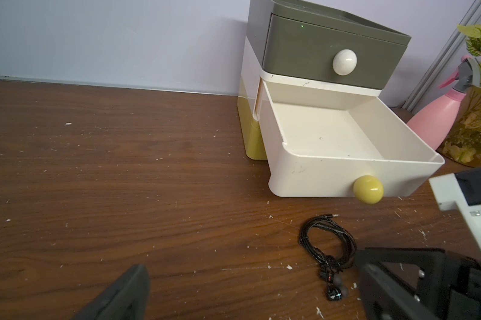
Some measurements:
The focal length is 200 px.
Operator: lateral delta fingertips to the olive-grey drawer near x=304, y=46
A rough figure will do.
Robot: Roughly 6 cm right.
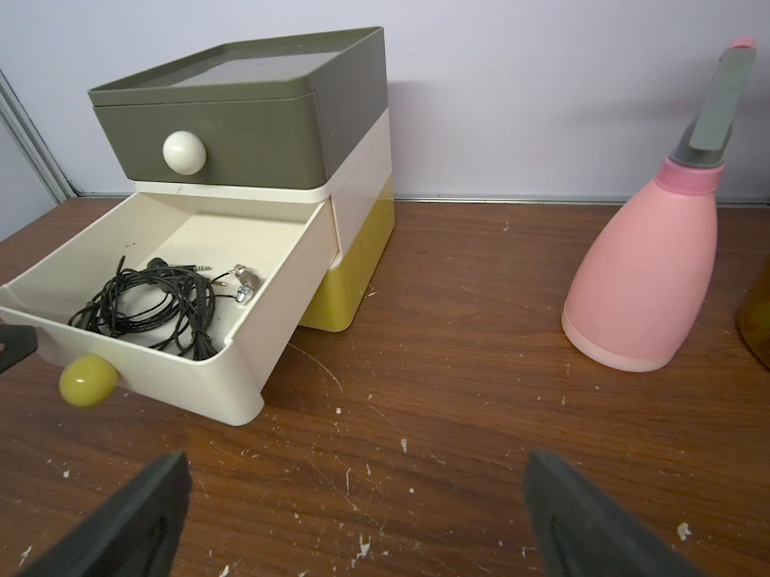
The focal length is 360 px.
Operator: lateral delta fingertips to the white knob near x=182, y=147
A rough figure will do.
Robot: Roughly 12 cm left.
